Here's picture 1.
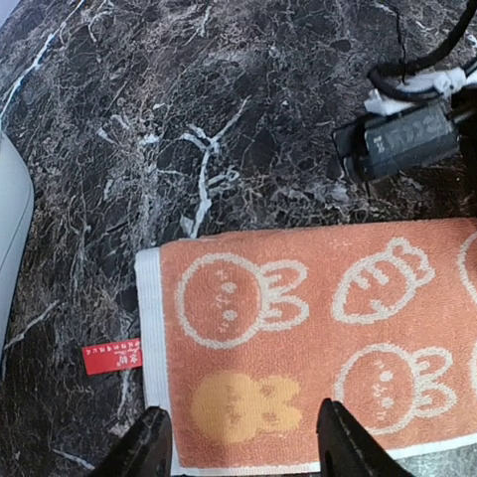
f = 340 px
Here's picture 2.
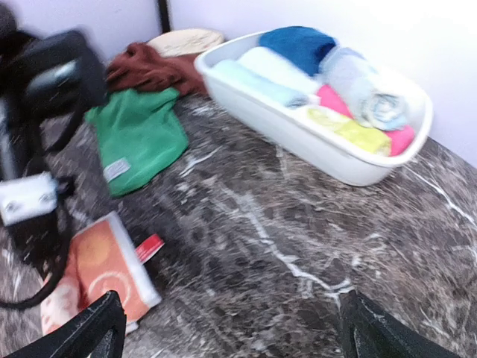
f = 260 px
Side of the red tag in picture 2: left.
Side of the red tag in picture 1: left.
